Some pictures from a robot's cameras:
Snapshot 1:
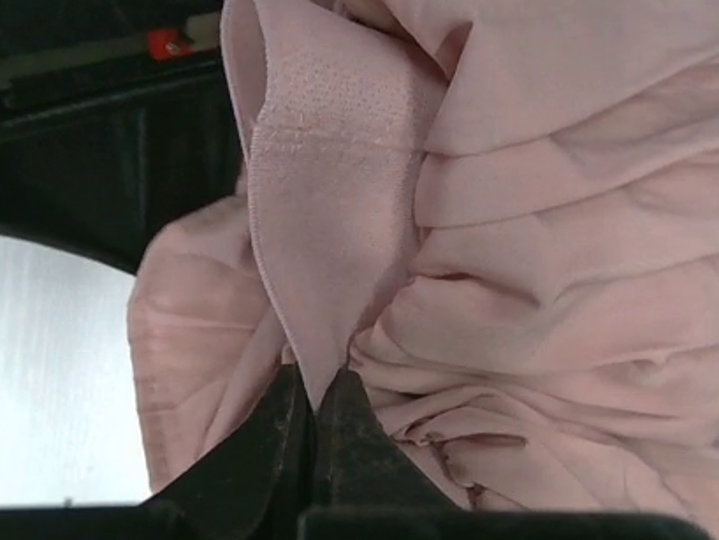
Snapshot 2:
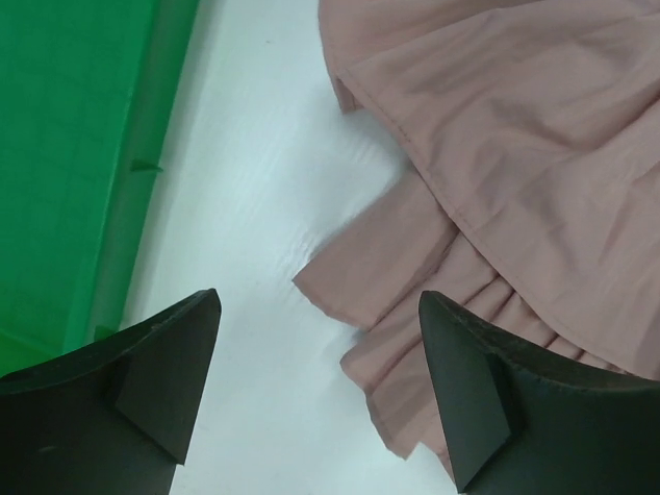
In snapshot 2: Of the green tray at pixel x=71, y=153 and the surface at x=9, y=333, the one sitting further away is the surface at x=9, y=333.
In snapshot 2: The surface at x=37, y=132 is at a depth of 261 millimeters.
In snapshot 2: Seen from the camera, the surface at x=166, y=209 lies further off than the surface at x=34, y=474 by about 200 millimeters.
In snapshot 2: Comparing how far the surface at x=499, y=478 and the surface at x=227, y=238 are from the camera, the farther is the surface at x=227, y=238.
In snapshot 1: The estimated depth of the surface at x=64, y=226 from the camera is 155 millimeters.
